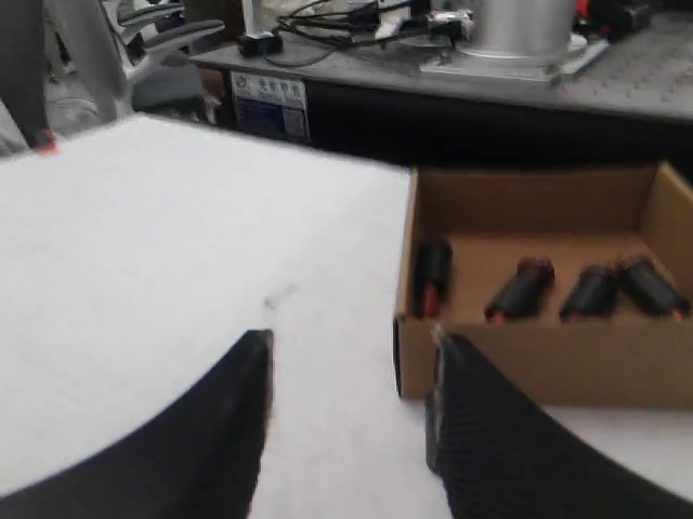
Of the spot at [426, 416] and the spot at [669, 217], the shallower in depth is the spot at [426, 416].
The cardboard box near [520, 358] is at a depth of 22.2 centimeters.
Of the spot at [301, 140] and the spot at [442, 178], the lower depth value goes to the spot at [442, 178].
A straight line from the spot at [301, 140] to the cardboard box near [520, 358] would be 43.2 centimeters long.
